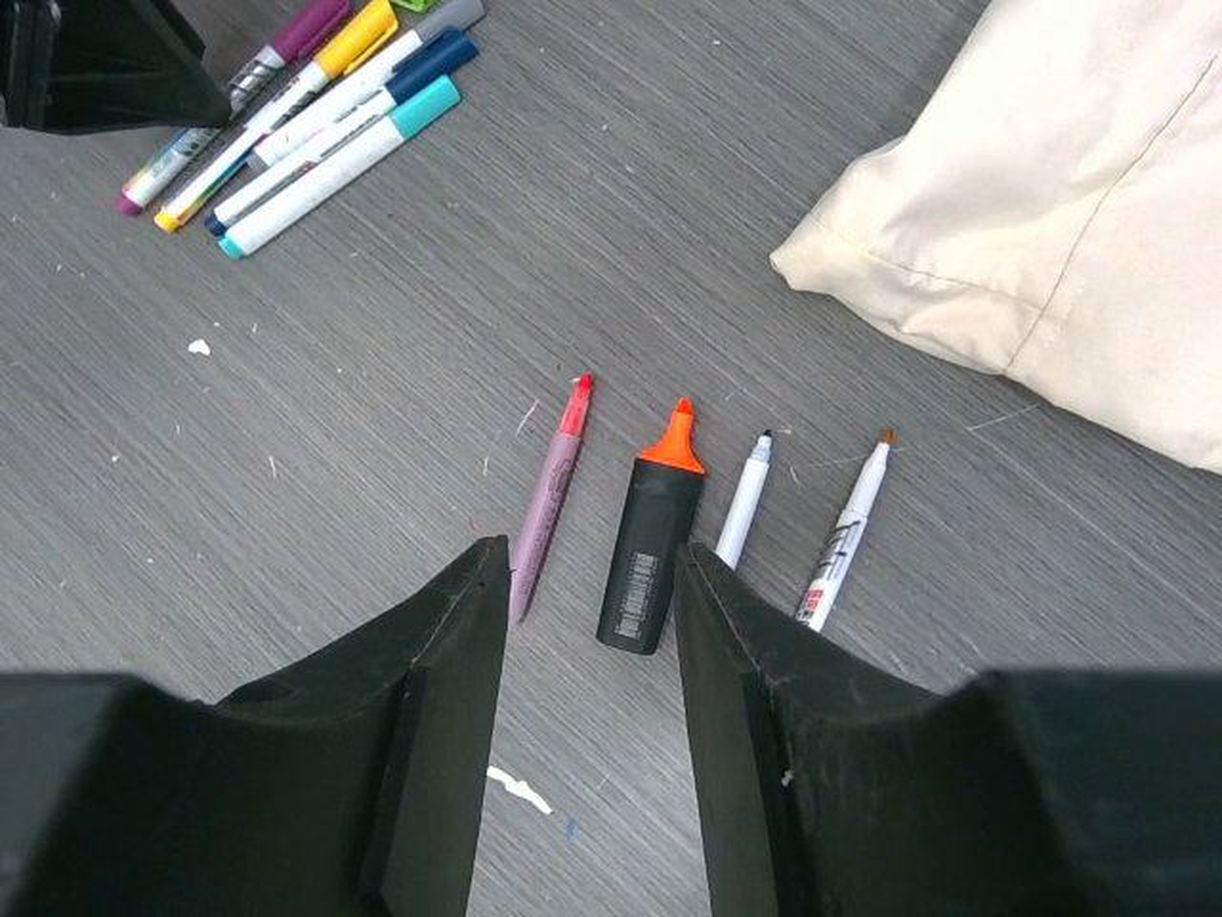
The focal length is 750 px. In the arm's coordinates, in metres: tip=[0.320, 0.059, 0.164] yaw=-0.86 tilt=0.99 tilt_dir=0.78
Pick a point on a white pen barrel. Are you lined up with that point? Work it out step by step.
White pen barrel: at (379, 142)
Spot straight below the gripper: (629, 553)
Offset right in the image ≈ -0.107 m
Offset up in the image ≈ 0.174 m
Image right, in the arm's axes = (cos(yaw), sin(yaw)) = (cos(-0.86), sin(-0.86)) = (0.652, -0.758)
Image up, in the arm's axes = (-sin(yaw), cos(yaw)) = (0.758, 0.652)
Move = offset right × image right + offset up × image up = -0.107 × (0.652, -0.758) + 0.174 × (0.758, 0.652) = (0.062, 0.195) m
Target = tip + move = (0.320, 0.059) + (0.062, 0.195) = (0.382, 0.254) m
Length of the move = √(0.062² + 0.195²) = 0.205 m
Lined up (within 0.02 m)? 0.205 ≥ 0.02, so no
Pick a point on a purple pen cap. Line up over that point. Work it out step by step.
Purple pen cap: at (302, 33)
Spot straight below the gripper: (629, 553)
Offset right in the image ≈ -0.142 m
Offset up in the image ≈ 0.225 m
Image right, in the arm's axes = (cos(yaw), sin(yaw)) = (cos(-0.86), sin(-0.86)) = (0.652, -0.758)
Image up, in the arm's axes = (-sin(yaw), cos(yaw)) = (0.758, 0.652)
Move = offset right × image right + offset up × image up = -0.142 × (0.652, -0.758) + 0.225 × (0.758, 0.652) = (0.078, 0.254) m
Target = tip + move = (0.320, 0.059) + (0.078, 0.254) = (0.398, 0.313) m
Length of the move = √(0.078² + 0.254²) = 0.266 m
Lined up before the move (within 0.02 m)? 0.266 ≥ 0.02, so no
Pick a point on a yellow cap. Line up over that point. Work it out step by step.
Yellow cap: at (375, 33)
Spot straight below the gripper: (629, 553)
Offset right in the image ≈ -0.110 m
Offset up in the image ≈ 0.224 m
Image right, in the arm's axes = (cos(yaw), sin(yaw)) = (cos(-0.86), sin(-0.86)) = (0.652, -0.758)
Image up, in the arm's axes = (-sin(yaw), cos(yaw)) = (0.758, 0.652)
Move = offset right × image right + offset up × image up = -0.110 × (0.652, -0.758) + 0.224 × (0.758, 0.652) = (0.098, 0.229) m
Target = tip + move = (0.320, 0.059) + (0.098, 0.229) = (0.418, 0.288) m
Length of the move = √(0.098² + 0.229²) = 0.249 m
Lined up before the move (within 0.02 m)? 0.249 ≥ 0.02, so no
